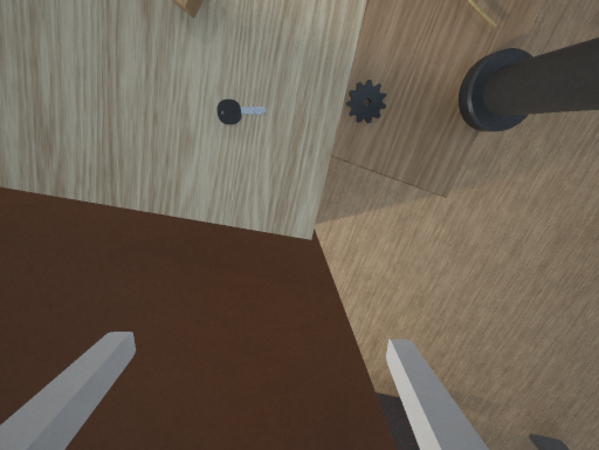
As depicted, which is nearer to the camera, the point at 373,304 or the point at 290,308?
the point at 290,308

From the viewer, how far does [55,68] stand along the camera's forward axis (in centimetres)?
31.0

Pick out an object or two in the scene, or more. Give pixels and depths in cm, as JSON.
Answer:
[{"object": "key", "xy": [235, 111], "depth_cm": 33.2}, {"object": "gear", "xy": [372, 97], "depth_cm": 33.5}]

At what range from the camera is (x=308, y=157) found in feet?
1.173

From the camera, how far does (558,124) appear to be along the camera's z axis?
1213 mm

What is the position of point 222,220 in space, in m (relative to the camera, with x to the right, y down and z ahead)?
(-0.102, -0.005, 0.375)

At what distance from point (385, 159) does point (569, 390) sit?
2.310m

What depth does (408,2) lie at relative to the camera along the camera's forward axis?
31.4 centimetres

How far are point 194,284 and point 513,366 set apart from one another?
1.925 m

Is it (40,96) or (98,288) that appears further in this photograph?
(98,288)

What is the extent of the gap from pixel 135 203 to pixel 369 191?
103.3 centimetres

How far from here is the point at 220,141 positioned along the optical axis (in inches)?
13.56

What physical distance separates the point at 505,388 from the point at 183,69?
2.229 meters

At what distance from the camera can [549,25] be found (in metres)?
1.092

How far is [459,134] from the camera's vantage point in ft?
1.188

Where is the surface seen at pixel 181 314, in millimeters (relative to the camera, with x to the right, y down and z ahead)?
(-185, 141, 444)

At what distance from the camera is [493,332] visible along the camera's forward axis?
153.4cm

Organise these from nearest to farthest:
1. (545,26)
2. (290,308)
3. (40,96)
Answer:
(40,96)
(290,308)
(545,26)
